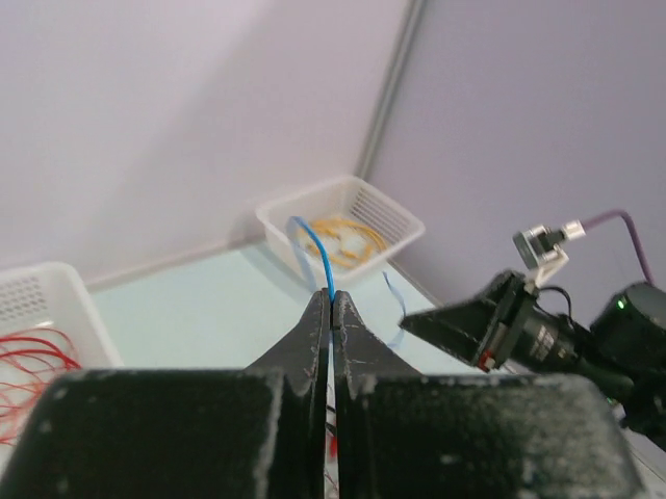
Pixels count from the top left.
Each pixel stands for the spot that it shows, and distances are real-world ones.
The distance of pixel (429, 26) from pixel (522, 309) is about 28 inches.
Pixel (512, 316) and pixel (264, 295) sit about 22 inches from each other.
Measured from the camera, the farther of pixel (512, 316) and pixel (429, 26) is pixel (429, 26).
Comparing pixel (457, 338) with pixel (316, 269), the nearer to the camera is pixel (457, 338).
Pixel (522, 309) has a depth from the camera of 14 inches.
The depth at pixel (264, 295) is 33 inches.
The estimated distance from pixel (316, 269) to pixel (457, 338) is 17 inches.
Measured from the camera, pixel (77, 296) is 24 inches away.
